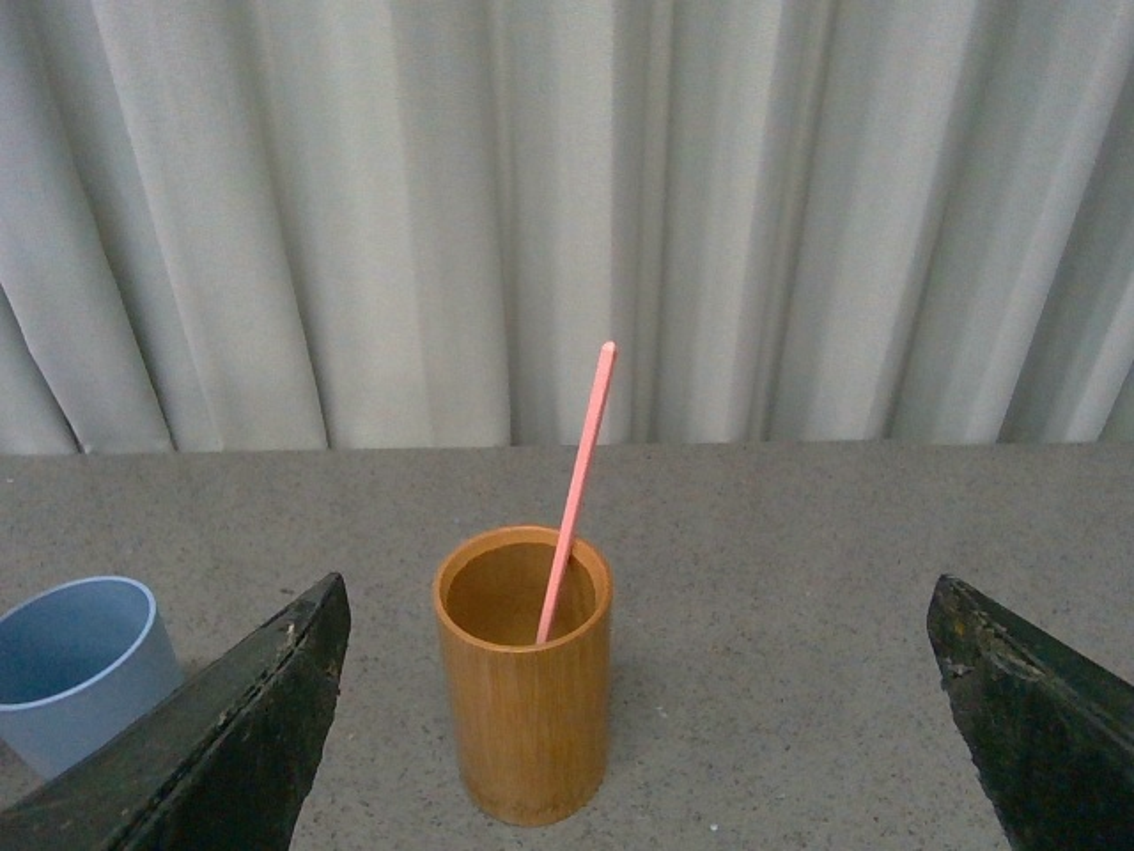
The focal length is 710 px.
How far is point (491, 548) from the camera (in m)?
0.347
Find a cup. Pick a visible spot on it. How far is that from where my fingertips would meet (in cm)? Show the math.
Where the fingertips would meet: pixel (623, 592), depth ≈ 10.0 cm
Cup: pixel (525, 699), depth ≈ 29.9 cm
Forward = object depth - fingertip depth = 29.9 - 10.0 = 19.9 cm
Right of the fingertips ≈ -2.6 cm
Down from the fingertips ≈ 9.0 cm
Straight-line distance = √(forward² + right² + down²) = √(19.9² + (-2.6)² + 9.0²) = 22.0 cm
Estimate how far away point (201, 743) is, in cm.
6.7
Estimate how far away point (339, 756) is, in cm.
38.2
